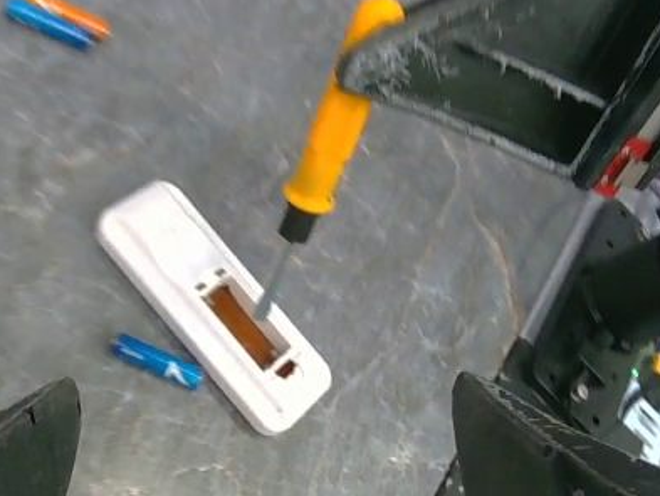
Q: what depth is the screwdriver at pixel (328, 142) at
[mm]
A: The camera is 226 millimetres from the screwdriver at pixel (328, 142).
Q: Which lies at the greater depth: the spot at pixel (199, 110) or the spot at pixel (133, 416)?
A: The spot at pixel (199, 110) is farther.
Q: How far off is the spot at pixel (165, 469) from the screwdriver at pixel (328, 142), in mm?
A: ~158 millimetres
